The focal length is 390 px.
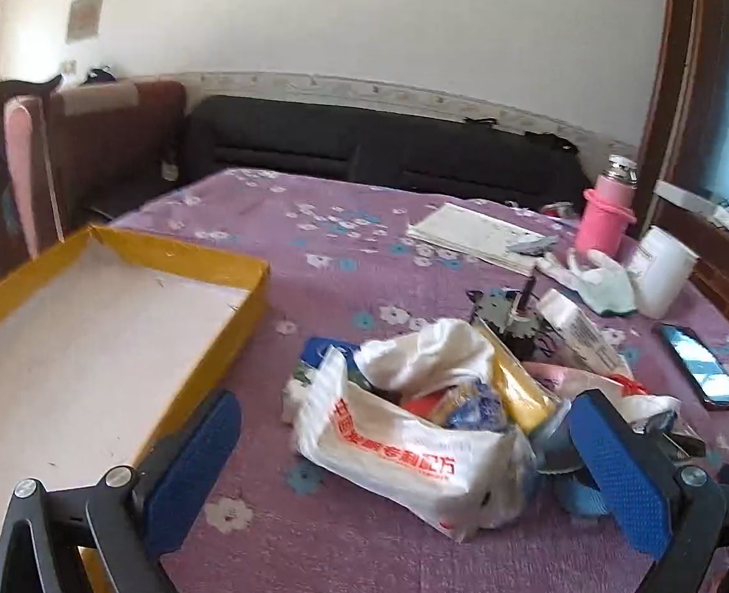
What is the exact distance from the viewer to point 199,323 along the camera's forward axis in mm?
312

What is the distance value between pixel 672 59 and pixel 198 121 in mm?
2128

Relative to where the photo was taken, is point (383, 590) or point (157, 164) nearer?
point (383, 590)

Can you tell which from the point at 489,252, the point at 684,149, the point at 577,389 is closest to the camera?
the point at 577,389

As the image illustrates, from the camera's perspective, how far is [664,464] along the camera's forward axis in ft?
0.202

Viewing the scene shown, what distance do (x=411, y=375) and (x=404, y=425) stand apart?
0.052 metres

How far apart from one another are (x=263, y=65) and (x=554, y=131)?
1.426 meters

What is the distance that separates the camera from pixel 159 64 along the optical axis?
62.73 inches

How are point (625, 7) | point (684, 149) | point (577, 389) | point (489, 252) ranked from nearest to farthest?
point (577, 389)
point (489, 252)
point (684, 149)
point (625, 7)

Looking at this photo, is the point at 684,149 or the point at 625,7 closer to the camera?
the point at 684,149

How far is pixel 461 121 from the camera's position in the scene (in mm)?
1608

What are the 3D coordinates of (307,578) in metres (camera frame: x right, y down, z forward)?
(-0.032, 0.138, 0.154)

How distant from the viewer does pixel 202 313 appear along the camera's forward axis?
32.6cm

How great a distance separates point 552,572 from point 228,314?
1.019ft

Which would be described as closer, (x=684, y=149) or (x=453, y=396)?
(x=453, y=396)

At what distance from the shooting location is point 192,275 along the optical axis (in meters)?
0.363

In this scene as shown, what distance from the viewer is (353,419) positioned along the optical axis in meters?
0.200

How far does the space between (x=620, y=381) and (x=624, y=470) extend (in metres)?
0.244

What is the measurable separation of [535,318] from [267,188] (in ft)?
1.743

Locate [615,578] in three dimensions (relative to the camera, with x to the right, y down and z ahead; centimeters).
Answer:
(13.7, 16.7, 14.6)

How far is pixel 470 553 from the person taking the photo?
0.566ft

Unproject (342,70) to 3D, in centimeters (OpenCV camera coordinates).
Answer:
(-12.2, -102.2, 156.4)

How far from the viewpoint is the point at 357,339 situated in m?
0.336
